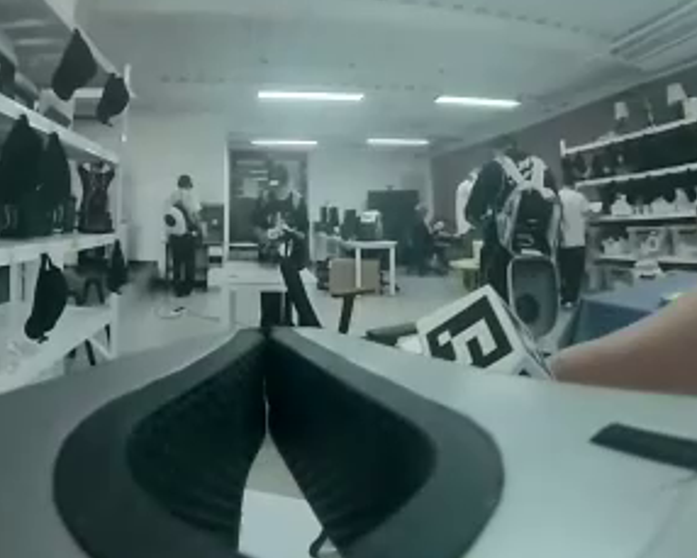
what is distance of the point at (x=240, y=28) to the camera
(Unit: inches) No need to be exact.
Roughly 101in.
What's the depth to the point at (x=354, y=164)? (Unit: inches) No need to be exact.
Roughly 187in.
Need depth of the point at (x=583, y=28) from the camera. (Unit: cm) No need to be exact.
Roughly 292cm.
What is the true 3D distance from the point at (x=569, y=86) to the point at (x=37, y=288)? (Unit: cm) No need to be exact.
Roughly 560cm.
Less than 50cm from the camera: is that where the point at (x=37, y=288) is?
Nope.
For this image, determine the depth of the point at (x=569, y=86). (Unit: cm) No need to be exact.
Roughly 417cm.
